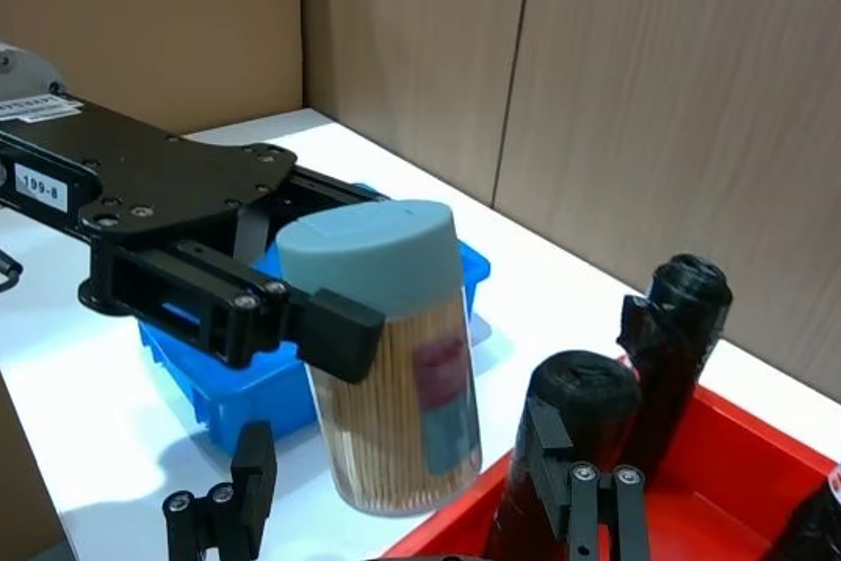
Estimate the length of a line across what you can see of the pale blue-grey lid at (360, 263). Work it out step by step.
Real size ≈ 4.6 cm
Endpoints: (284, 276), (458, 247)
Size in pixels = √((458 − 284)² + (276 − 247)²) = 176 px
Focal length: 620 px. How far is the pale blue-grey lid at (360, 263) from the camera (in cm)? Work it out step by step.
Distance = focal length × real size / size in pixels = 620 × 4.6 / 176 = 16.2 cm
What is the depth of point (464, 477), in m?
0.175
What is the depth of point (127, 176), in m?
0.174
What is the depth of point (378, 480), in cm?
16.9
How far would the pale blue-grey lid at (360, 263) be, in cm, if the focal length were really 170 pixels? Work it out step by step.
Distance = focal length × real size / size in pixels = 170 × 4.6 / 176 = 4.4 cm
